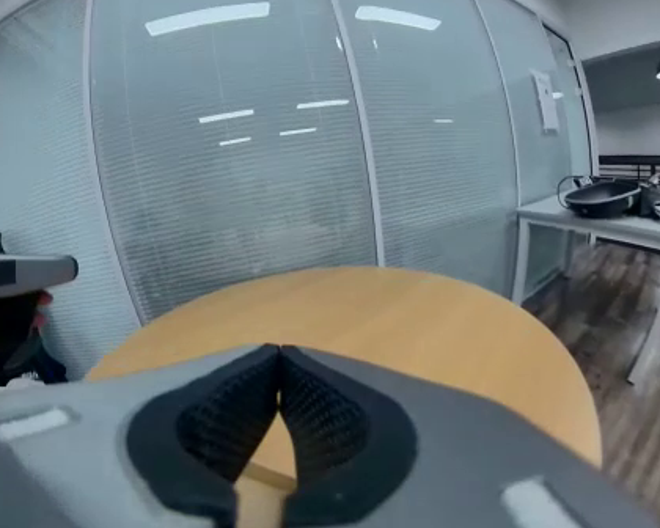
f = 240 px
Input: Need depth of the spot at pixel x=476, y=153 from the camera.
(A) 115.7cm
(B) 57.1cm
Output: A
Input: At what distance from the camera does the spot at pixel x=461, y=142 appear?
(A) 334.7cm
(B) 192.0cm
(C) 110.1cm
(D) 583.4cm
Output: C
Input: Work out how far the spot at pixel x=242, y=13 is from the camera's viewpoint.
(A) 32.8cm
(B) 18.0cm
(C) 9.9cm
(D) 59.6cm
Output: D
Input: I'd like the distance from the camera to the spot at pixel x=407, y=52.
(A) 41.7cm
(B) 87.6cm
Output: B
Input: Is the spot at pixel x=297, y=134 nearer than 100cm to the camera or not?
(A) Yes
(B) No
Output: A
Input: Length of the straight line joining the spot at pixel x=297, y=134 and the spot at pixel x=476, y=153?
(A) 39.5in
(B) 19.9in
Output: A
